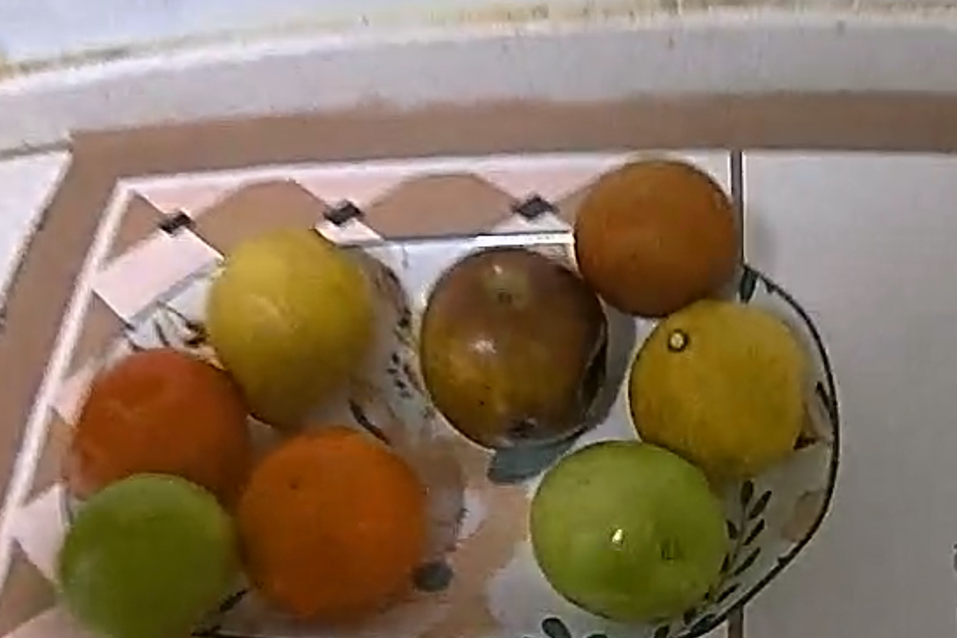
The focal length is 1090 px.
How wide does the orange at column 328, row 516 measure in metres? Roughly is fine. ~0.06m.
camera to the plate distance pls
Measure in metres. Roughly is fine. ~0.34m.
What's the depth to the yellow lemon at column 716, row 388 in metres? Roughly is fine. ~0.32m.
